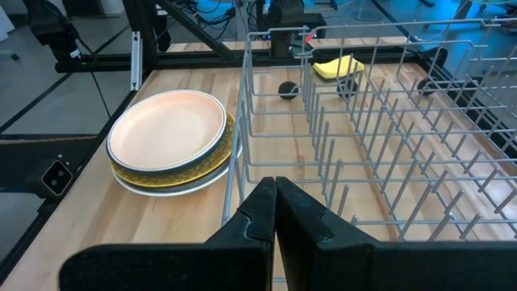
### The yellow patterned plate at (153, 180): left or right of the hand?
left

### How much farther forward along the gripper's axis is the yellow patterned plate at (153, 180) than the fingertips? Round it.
24 cm

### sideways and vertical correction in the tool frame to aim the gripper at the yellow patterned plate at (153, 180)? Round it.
left: 16 cm / down: 13 cm

